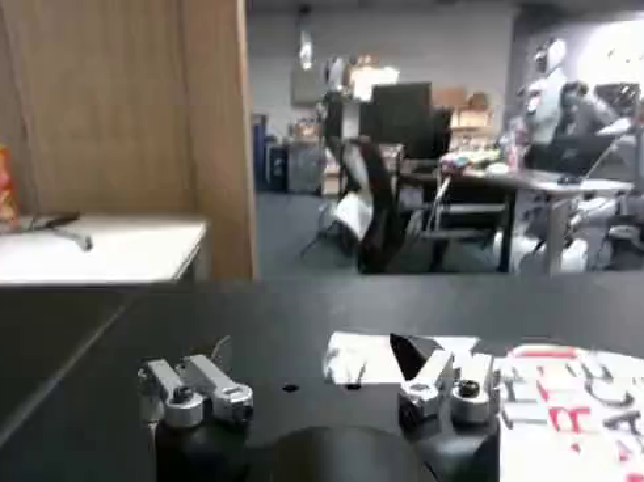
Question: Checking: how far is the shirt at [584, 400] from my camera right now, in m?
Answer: 0.39 meters.

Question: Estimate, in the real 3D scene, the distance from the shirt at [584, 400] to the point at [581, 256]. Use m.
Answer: 2.97 meters.

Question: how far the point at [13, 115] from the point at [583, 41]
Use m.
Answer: 7.33 meters.

